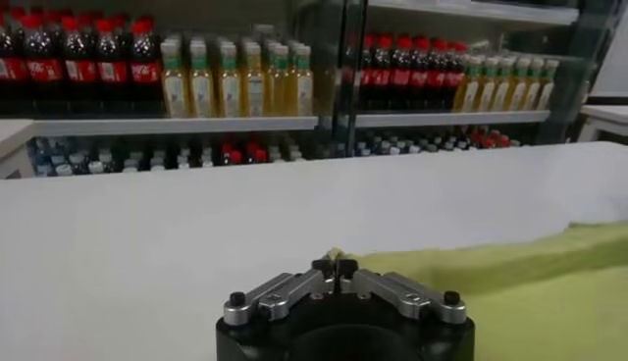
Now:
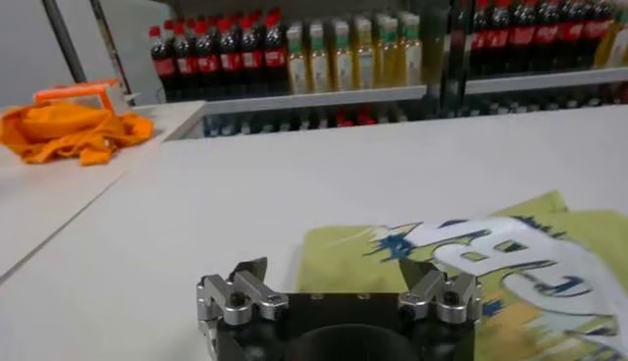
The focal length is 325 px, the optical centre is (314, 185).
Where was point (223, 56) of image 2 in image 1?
[69, 63]
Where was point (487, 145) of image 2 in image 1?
[398, 190]
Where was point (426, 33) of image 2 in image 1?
[315, 65]
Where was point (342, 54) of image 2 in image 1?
[229, 76]
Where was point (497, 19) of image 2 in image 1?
[379, 59]
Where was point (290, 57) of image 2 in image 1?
[166, 74]
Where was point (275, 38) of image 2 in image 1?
[145, 50]
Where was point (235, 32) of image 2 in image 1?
[89, 36]
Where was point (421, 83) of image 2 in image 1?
[313, 114]
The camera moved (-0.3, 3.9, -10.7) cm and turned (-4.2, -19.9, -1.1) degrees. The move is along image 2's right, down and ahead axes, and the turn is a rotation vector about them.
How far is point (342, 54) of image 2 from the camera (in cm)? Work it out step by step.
In image 1: (229, 76)
Lens distortion: small
Without the rotation = (229, 76) rotated by (4.2, 19.9, 1.1) degrees = (345, 52)
Shift in x = 345 - 342 = 3 px, too small to triangulate
Depth ≈ 100.8 cm
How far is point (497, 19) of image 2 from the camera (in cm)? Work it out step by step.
In image 1: (379, 59)
Lens distortion: small
Without the rotation = (379, 59) rotated by (4.2, 19.9, 1.1) degrees = (519, 12)
Shift in x = 519 - 497 = 22 px
Pixels from centre = 519 - 314 = 205 px
Depth = (focal length · move right - pixels from centre · move ahead) / shift = (325 · (-0.3) - 205 · (-10.7)) / 22 = (-97.5 - (-2193.5)) / 22 = 2096 / 22 = 95.3 cm
